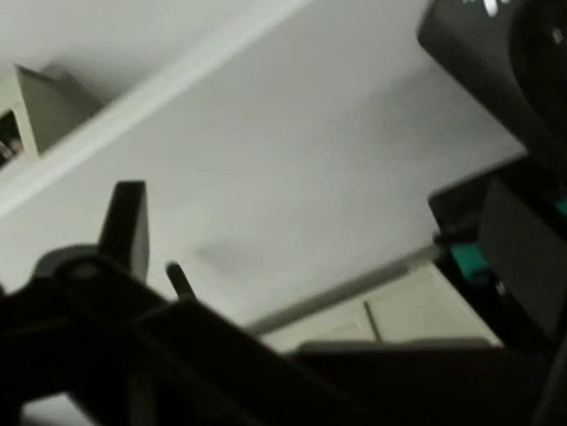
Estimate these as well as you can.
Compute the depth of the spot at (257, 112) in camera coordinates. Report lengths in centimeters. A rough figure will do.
From the viewpoint of this photo, the spot at (257, 112) is 25 centimetres away.
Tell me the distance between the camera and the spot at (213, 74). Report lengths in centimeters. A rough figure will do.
From where the picture was taken, the spot at (213, 74) is about 23 centimetres away.
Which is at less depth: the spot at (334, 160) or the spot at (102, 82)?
Between the spot at (334, 160) and the spot at (102, 82), the one closer to the camera is the spot at (334, 160).
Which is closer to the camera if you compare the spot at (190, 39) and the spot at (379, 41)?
Of the spot at (190, 39) and the spot at (379, 41), nearest the camera position is the spot at (379, 41).
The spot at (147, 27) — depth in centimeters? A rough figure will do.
From the lens, the spot at (147, 27) is about 57 centimetres away.
